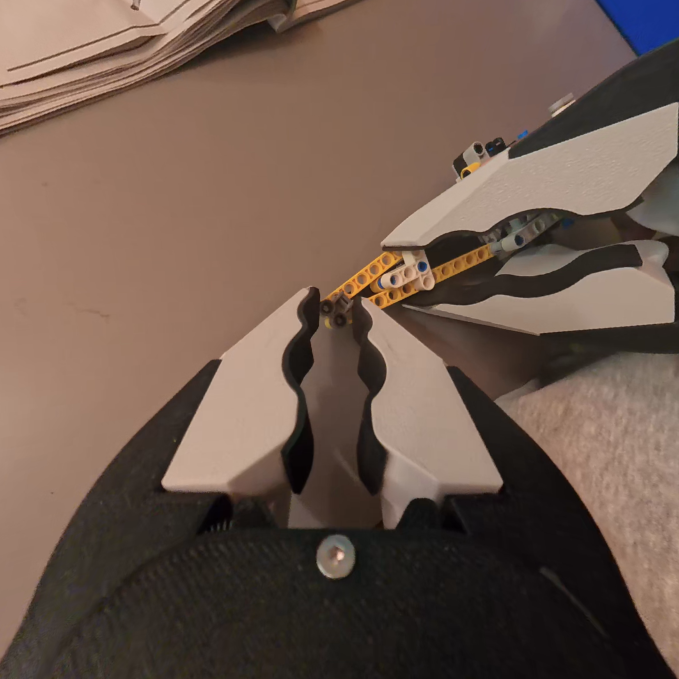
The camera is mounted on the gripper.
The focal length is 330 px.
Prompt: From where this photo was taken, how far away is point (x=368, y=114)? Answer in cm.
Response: 20.4 cm.

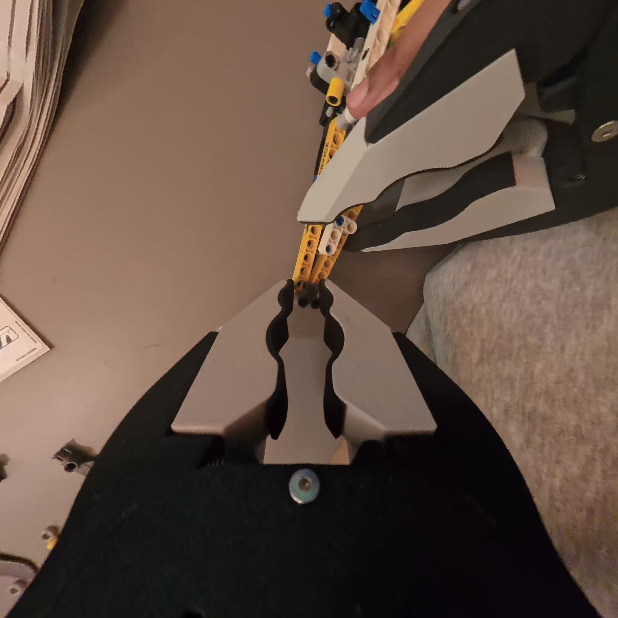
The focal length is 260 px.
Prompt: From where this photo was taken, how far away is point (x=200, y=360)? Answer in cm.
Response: 8.3 cm.

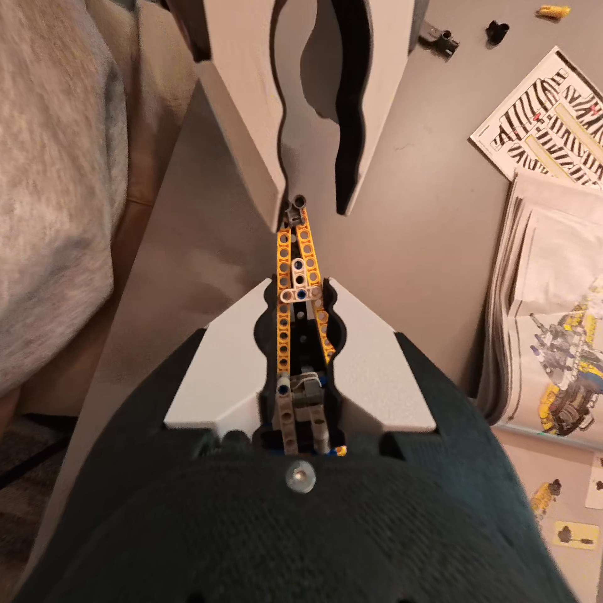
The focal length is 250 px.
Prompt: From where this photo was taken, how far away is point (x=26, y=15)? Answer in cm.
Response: 12.3 cm.

